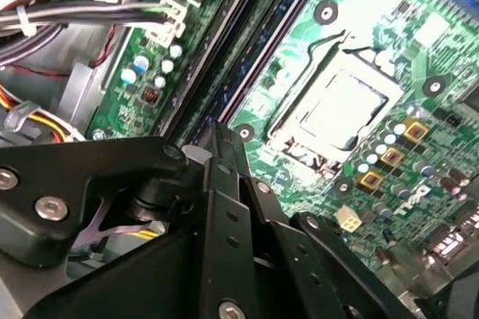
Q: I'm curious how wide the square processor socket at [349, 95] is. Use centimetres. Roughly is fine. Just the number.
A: 5
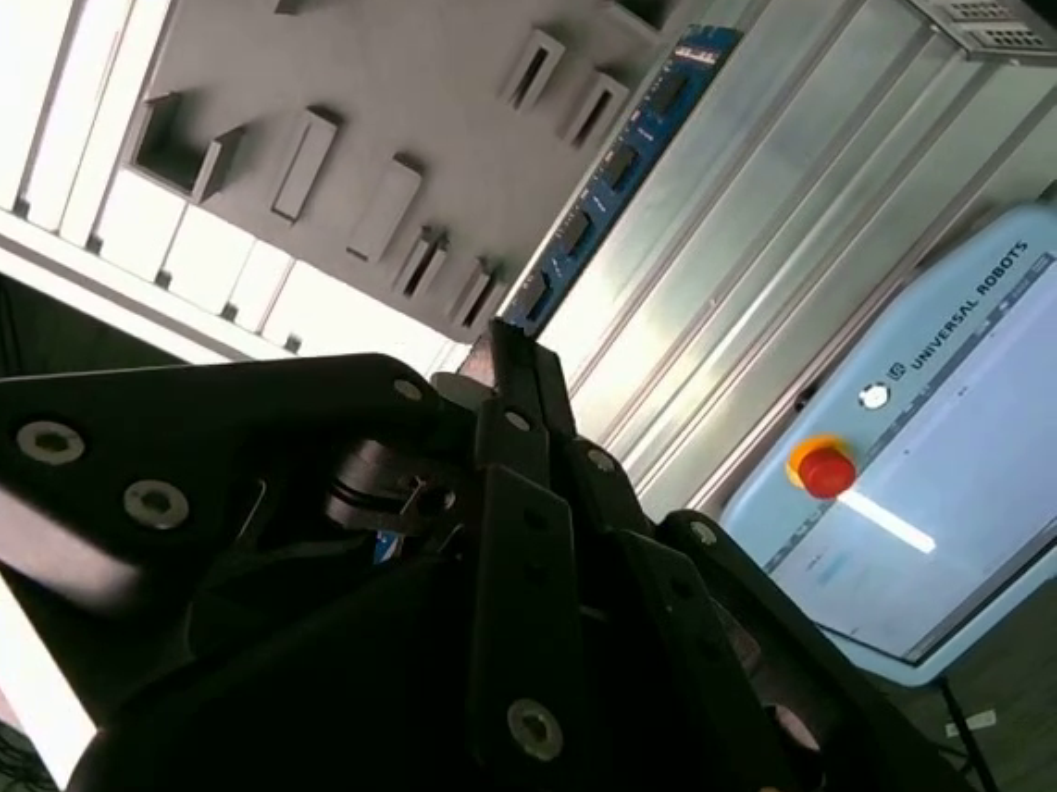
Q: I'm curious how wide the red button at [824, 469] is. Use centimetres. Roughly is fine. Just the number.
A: 3
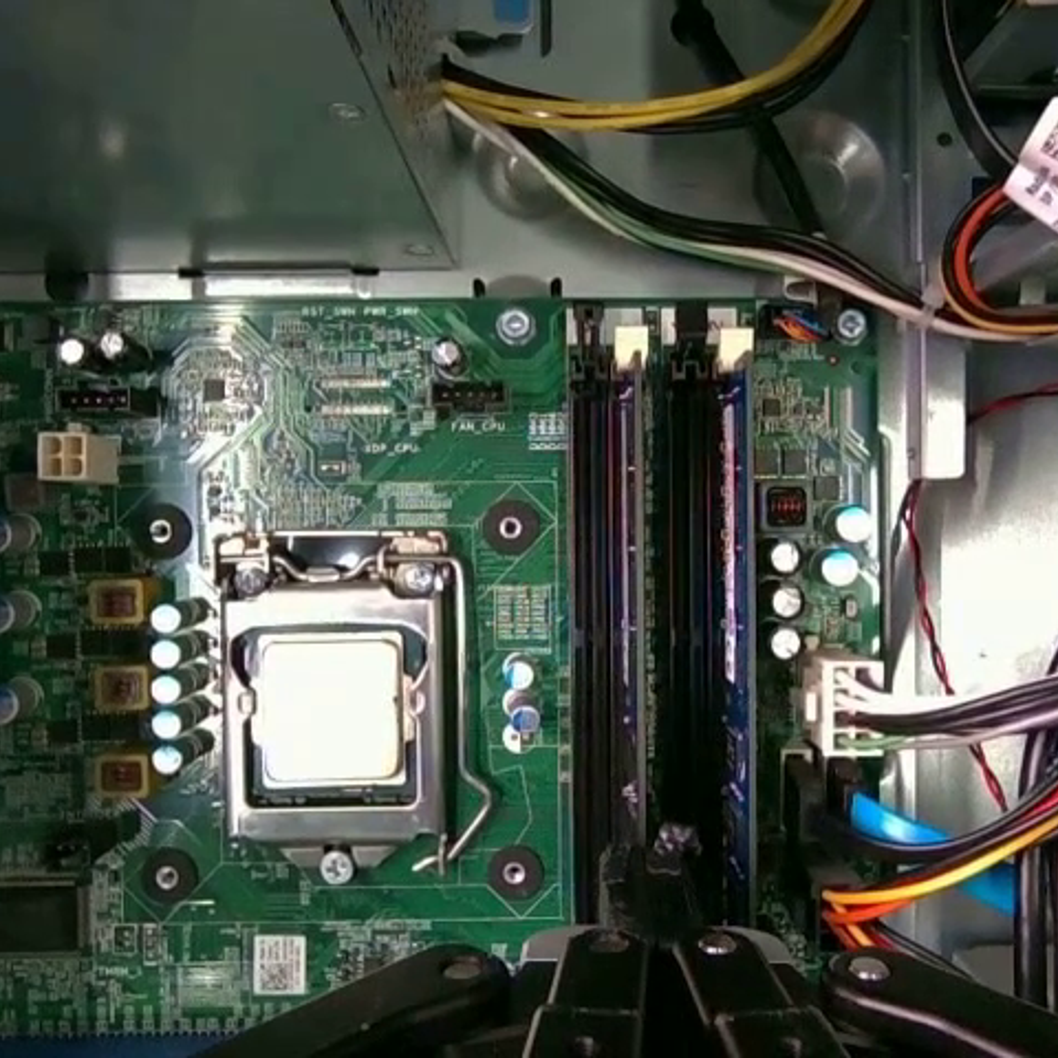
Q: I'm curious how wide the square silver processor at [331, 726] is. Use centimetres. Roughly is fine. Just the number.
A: 3
